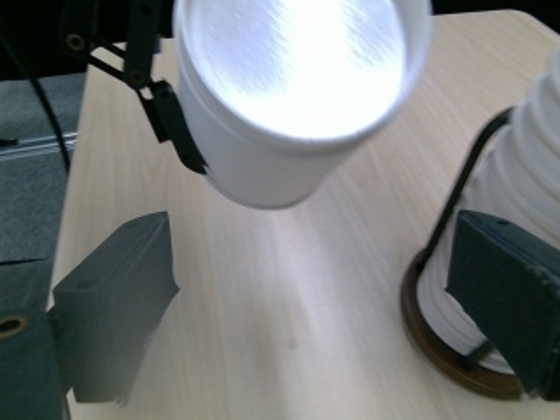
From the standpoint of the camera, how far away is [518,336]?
74 mm

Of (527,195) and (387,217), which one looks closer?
(527,195)

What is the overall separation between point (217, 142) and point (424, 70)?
385mm

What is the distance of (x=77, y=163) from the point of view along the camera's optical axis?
13.27 inches

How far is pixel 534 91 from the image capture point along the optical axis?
149mm

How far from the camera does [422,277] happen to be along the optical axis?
0.24 meters

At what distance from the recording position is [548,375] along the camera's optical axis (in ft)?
0.22

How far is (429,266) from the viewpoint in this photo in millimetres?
235

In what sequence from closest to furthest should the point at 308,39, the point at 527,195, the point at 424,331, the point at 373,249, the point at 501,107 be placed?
the point at 308,39, the point at 527,195, the point at 424,331, the point at 373,249, the point at 501,107

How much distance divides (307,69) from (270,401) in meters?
0.18

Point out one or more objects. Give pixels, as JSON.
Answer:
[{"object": "held cup", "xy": [293, 97]}]

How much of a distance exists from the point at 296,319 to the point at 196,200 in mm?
127

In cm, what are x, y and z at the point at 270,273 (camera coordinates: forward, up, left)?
(26.7, -4.5, 0.7)

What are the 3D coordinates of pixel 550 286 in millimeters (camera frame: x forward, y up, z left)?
(66, -13, -47)

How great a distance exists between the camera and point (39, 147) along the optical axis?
1.25m

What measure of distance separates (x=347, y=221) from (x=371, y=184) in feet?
0.15

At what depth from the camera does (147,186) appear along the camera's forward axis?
320 millimetres

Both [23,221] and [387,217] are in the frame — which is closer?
[387,217]
